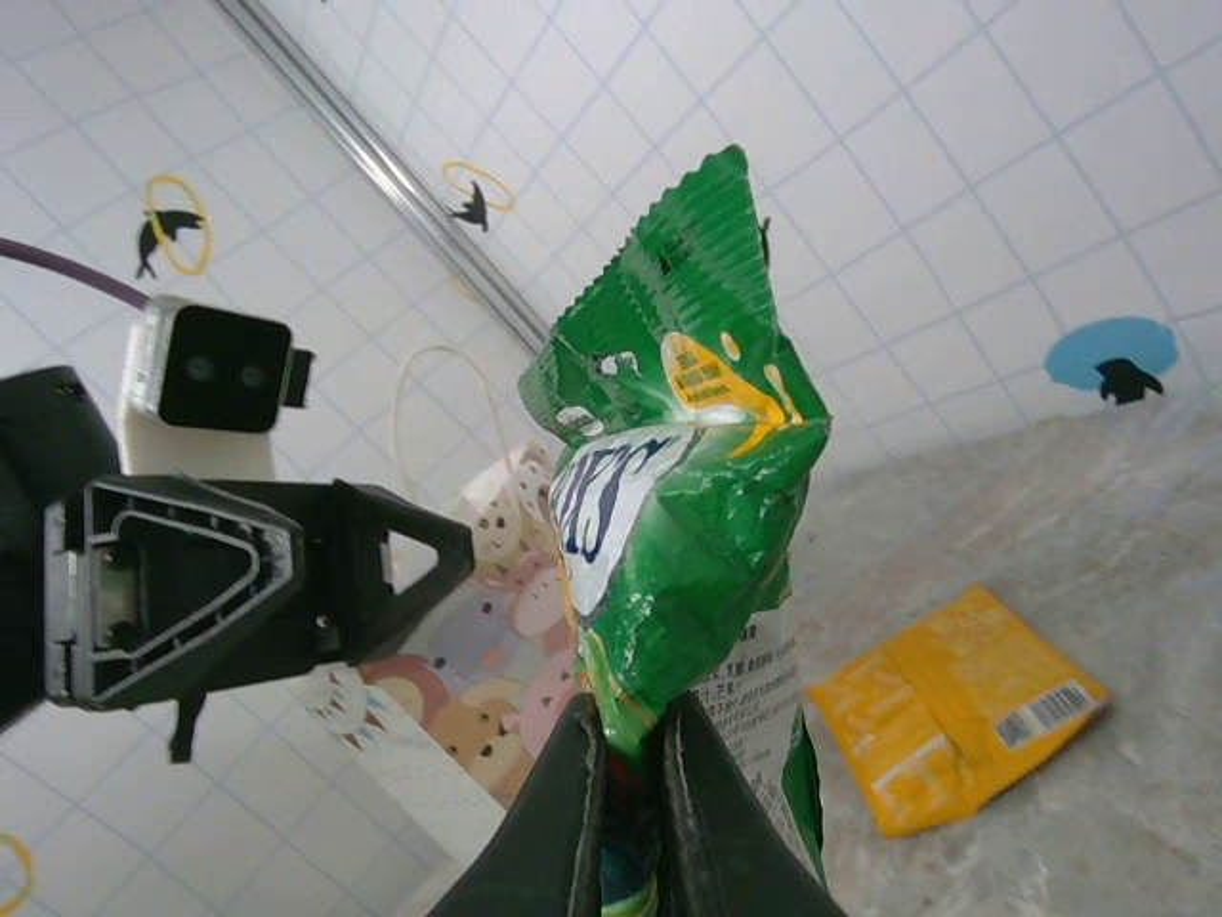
Would you mind estimating how wide the yellow packet at pixel (x=965, y=702) is?
(a) 126 mm
(b) 247 mm
(c) 33 mm
(d) 64 mm
a

How far from the camera would you say the yellow packet at pixel (x=965, y=702) is?
(a) 396 mm
(b) 255 mm
a

If you stretched a string from the yellow packet at pixel (x=965, y=702) straight to the green packet at pixel (x=684, y=409), how long would it be?
(a) 194 mm
(b) 1399 mm
(c) 725 mm
(d) 375 mm
d

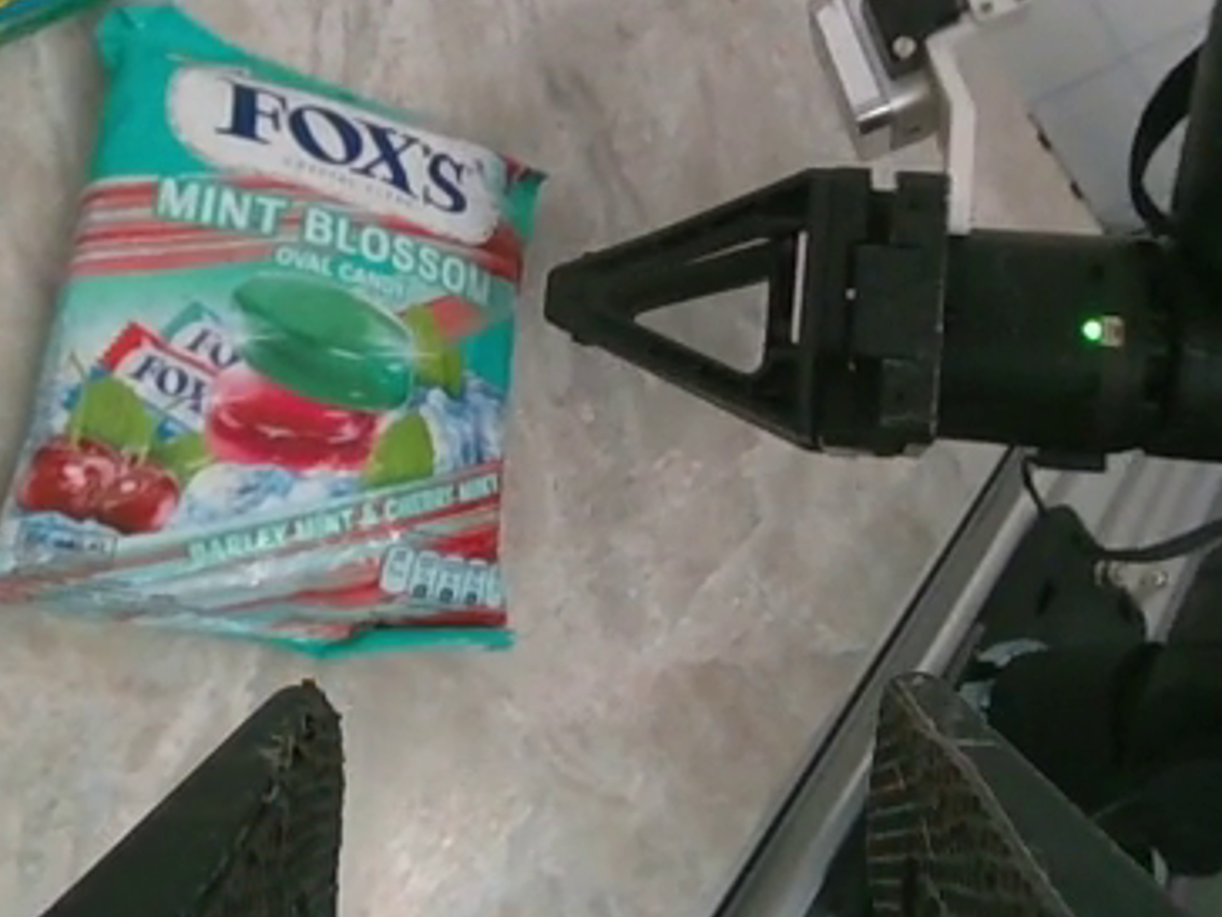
Would you mind estimating how wide the teal packet is?
(a) 217 mm
(b) 38 mm
(c) 68 mm
(d) 121 mm
d

How far from the camera would you say the teal packet is?
(a) 1580 mm
(b) 922 mm
(c) 315 mm
(d) 539 mm
c

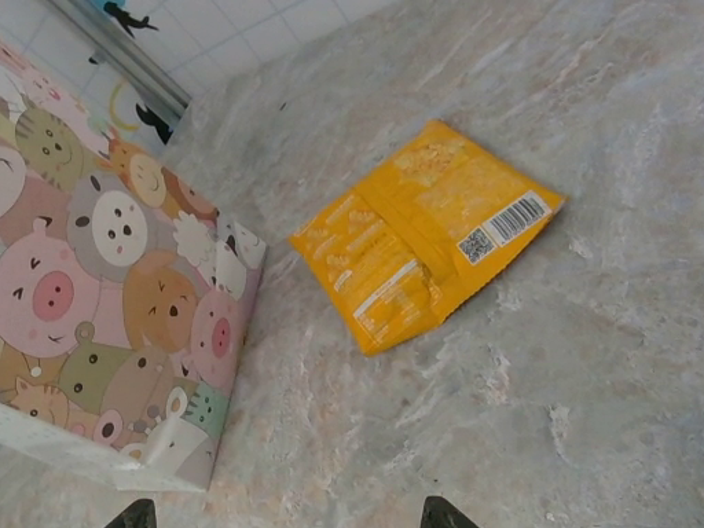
How far from the camera would you say the yellow packet is?
(a) 305 mm
(b) 651 mm
(c) 143 mm
(d) 1391 mm
a

